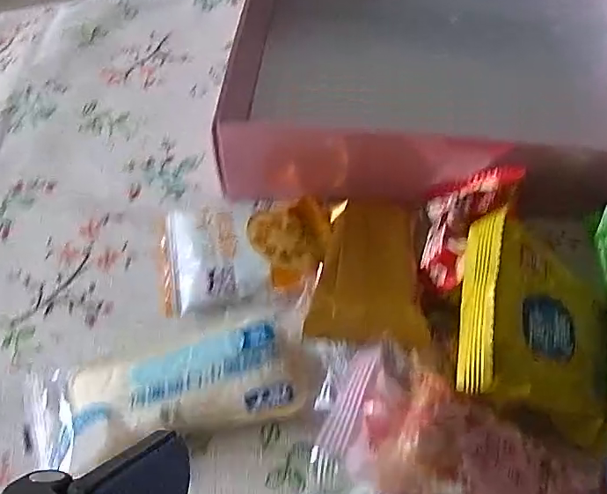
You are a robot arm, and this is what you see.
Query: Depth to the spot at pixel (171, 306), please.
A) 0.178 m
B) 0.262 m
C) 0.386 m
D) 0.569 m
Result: B) 0.262 m
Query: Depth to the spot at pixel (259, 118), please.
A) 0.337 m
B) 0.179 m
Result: A) 0.337 m
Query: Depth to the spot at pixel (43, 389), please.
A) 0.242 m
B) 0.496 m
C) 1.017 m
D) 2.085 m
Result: A) 0.242 m
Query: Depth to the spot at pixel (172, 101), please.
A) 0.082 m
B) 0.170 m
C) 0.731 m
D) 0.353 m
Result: D) 0.353 m
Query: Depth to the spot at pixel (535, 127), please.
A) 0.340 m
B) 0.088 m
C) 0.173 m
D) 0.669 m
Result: A) 0.340 m
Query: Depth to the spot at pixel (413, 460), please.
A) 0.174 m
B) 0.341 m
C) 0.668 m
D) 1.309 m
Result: A) 0.174 m
